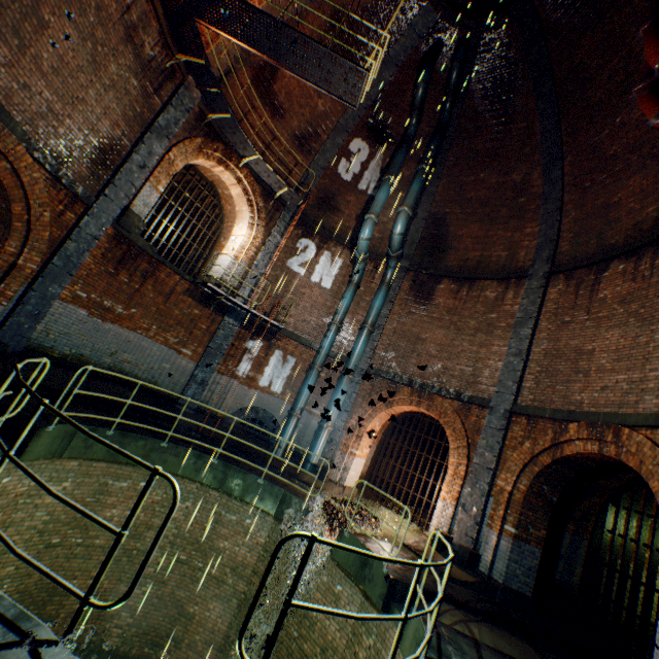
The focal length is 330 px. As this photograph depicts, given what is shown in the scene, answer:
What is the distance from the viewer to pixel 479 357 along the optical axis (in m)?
11.7

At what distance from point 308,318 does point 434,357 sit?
5.41 metres

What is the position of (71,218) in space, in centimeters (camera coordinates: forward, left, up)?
(860, 673, 289)

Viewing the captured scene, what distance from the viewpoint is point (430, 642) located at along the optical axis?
4.61 metres

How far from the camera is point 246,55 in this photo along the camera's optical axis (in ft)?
37.8

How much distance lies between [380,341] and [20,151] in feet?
38.9

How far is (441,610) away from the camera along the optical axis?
21.7 ft

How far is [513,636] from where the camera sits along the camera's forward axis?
6.77m

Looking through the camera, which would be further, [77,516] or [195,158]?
[195,158]

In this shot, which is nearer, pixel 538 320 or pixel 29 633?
pixel 29 633

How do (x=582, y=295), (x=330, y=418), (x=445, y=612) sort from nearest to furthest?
(x=330, y=418) < (x=445, y=612) < (x=582, y=295)

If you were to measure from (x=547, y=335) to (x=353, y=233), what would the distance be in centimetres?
895

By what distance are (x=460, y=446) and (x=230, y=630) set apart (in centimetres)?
818

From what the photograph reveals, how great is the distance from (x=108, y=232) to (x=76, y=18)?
471 cm

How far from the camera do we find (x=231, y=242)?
44.8 ft

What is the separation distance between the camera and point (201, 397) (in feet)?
40.3

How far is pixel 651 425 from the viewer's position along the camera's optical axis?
21.5 feet

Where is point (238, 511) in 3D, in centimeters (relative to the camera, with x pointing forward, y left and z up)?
(942, 261, -520)

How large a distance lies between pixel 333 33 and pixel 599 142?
10.3 m

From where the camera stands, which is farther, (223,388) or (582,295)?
(223,388)

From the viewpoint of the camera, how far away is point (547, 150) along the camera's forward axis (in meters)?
12.1

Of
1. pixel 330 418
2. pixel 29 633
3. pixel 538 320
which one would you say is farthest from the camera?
pixel 538 320

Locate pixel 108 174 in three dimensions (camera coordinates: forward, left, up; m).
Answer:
(9.08, 6.09, 4.27)
